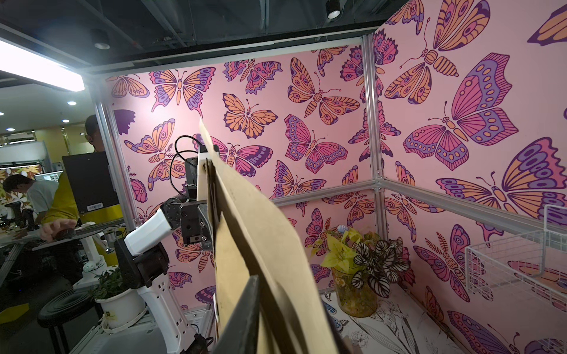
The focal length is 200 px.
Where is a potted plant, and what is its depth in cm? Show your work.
Position in the image: (119, 299)
Edge pixels: (103, 272), (130, 321)
Size in the image = √((130 − 103)² + (321 − 272)²) = 56 px
Actual size ≈ 22.1 cm
Distance from the camera = focal length × actual size / size in the image = 200 × 22.1 / 56 = 78.9 cm
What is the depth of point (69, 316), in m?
1.24
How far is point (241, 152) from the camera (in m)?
0.81
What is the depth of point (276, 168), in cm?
83.1
